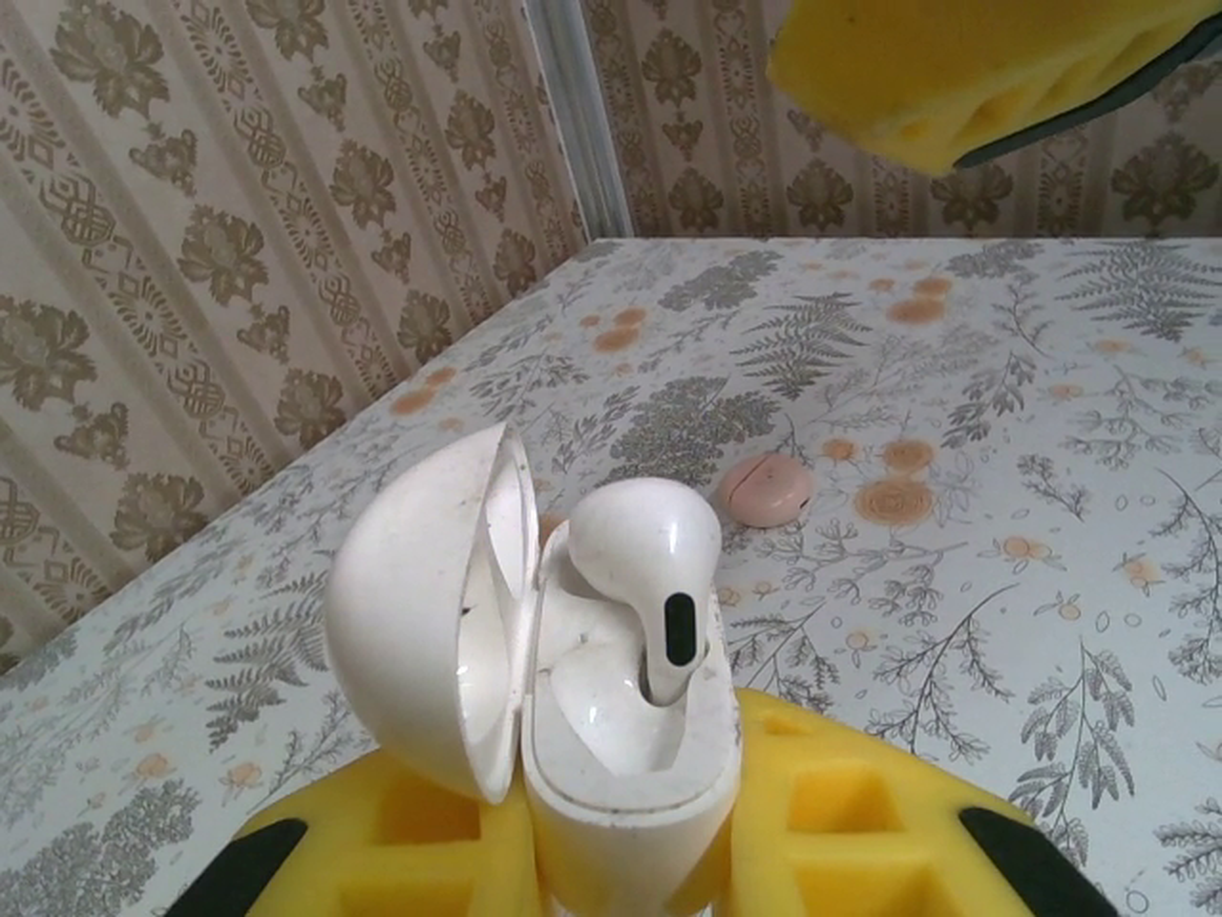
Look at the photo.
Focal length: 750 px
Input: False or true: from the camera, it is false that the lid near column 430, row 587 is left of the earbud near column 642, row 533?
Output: False.
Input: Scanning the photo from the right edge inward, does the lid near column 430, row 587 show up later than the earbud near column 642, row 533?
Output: Yes.
